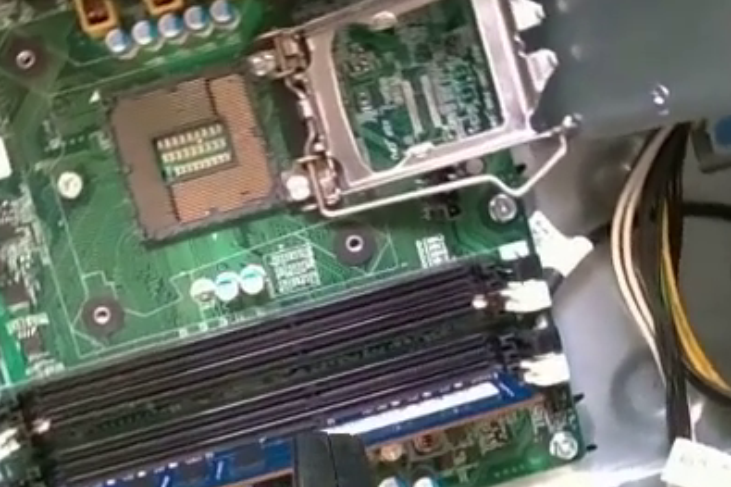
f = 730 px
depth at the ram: 7.6 in
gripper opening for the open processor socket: 1.5 in
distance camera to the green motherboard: 8.2 in
